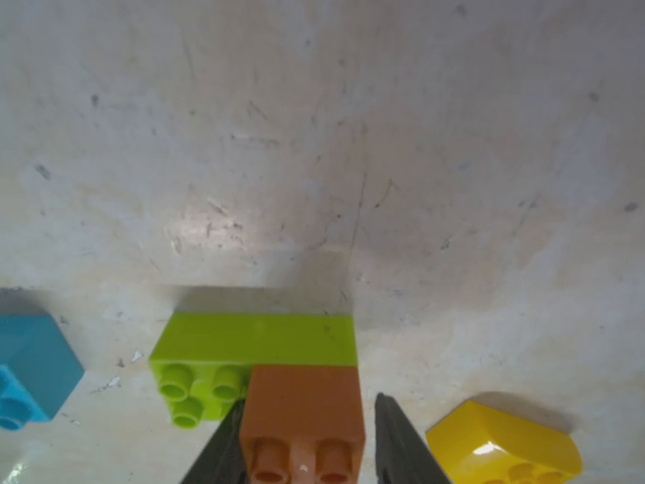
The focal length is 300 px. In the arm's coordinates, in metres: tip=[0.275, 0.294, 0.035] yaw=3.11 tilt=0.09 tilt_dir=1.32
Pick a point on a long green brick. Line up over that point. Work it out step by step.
Long green brick: at (209, 348)
Going straight down, the gripper lands at: (319, 400)
Error right in the picture ≈ -0.034 m
Error up in the picture ≈ 0.017 m
Picture right, in the arm's axes = (cos(yaw), sin(yaw)) = (cos(3.11), sin(3.11)) = (-1.000, 0.032)
Picture up, in the arm's axes = (-sin(yaw), cos(yaw)) = (-0.032, -1.000)
Move = error right · picture right + error up · picture up = -0.034 · (-1.000, 0.032) + 0.017 · (-0.032, -1.000) = (0.033, -0.018) m
New position = tip + move = (0.275, 0.294) + (0.033, -0.018) = (0.308, 0.276) m
Length of the move = √(0.033² + (-0.018)²) = 0.038 m
Lined up to begin with (within 0.02 m)? 0.038 ≥ 0.02, so no
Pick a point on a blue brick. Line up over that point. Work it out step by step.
Blue brick: at (0, 366)
Going straight down, the gripper lands at: (319, 400)
Error right in the picture ≈ -0.102 m
Error up in the picture ≈ 0.009 m
Picture right, in the arm's axes = (cos(yaw), sin(yaw)) = (cos(3.11), sin(3.11)) = (-1.000, 0.032)
Picture up, in the arm's axes = (-sin(yaw), cos(yaw)) = (-0.032, -1.000)
Move = error right · picture right + error up · picture up = -0.102 · (-1.000, 0.032) + 0.009 · (-0.032, -1.000) = (0.102, -0.012) m
New position = tip + move = (0.275, 0.294) + (0.102, -0.012) = (0.377, 0.282) m
Length of the move = √(0.102² + (-0.012)²) = 0.103 m
Lined up to begin with (within 0.02 m)? 0.103 ≥ 0.02, so no
